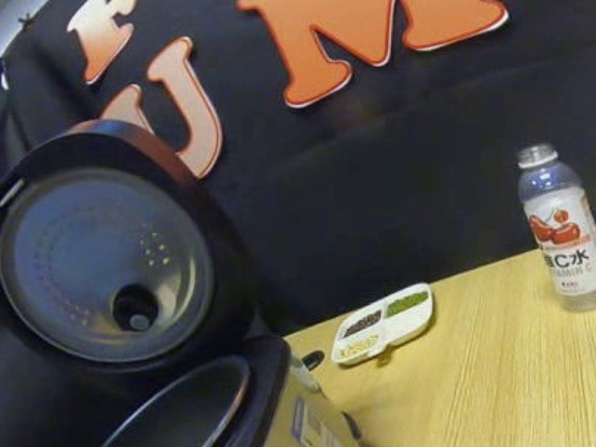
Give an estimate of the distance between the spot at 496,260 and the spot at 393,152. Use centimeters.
~26.6 cm
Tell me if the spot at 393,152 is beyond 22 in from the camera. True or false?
true
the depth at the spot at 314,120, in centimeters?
~77.6 cm
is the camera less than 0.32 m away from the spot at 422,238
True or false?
false
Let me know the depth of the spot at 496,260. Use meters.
~0.731 m
